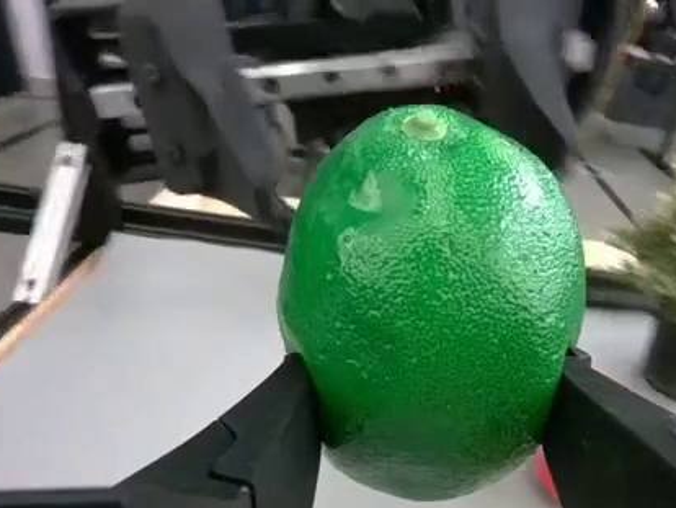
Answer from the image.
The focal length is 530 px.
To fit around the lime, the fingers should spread 51 mm.
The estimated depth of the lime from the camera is 82 mm.
